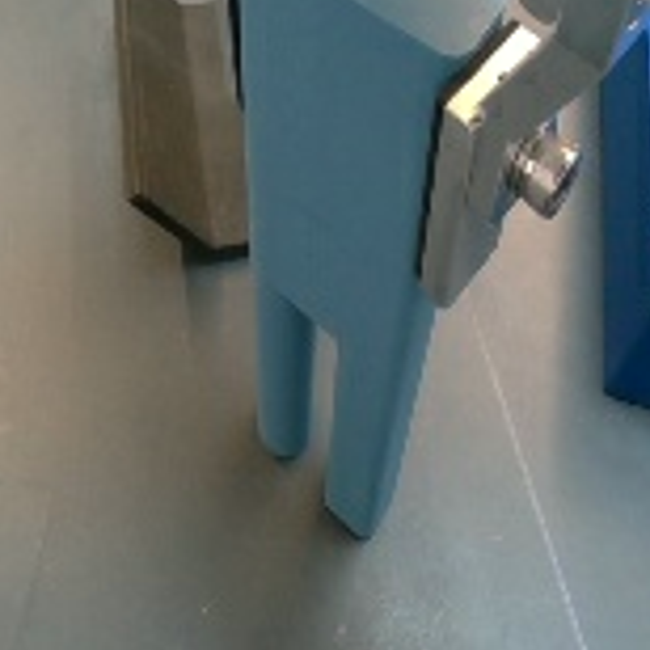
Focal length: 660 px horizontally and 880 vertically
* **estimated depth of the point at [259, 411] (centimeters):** 22.5
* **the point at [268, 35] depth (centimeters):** 12.7
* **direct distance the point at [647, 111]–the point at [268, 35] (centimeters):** 19.5
